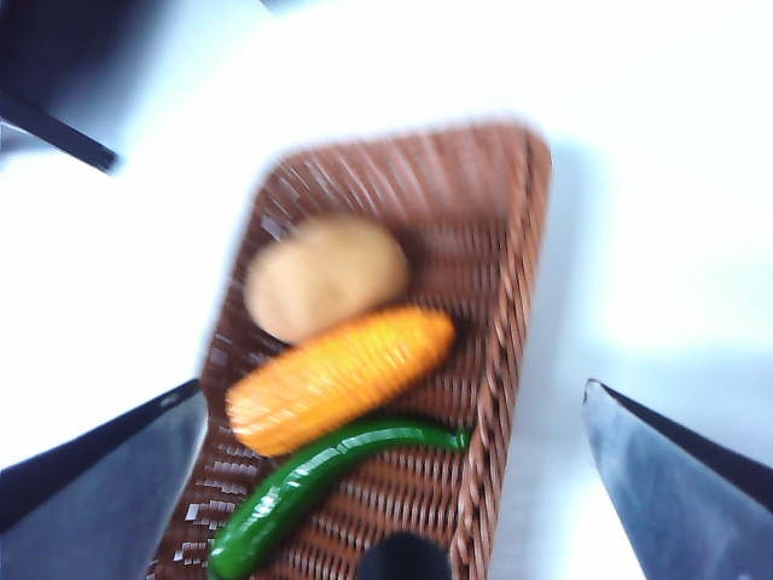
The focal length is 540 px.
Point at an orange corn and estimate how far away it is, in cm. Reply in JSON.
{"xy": [341, 376], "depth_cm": 28.2}
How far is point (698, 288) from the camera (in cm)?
26.6
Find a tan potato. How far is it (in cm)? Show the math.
Location: (327, 276)
Endpoints: (299, 225), (343, 321)
Size in pixels = sqrt((343 - 299)^2 + (321 - 225)^2) = 106 px
Physical size: about 6.1 cm
Distance = focal length * physical size / size in pixels = 540 * 6.1 / 106 = 31.1 cm
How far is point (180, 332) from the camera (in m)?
0.44
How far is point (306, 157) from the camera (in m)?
0.34
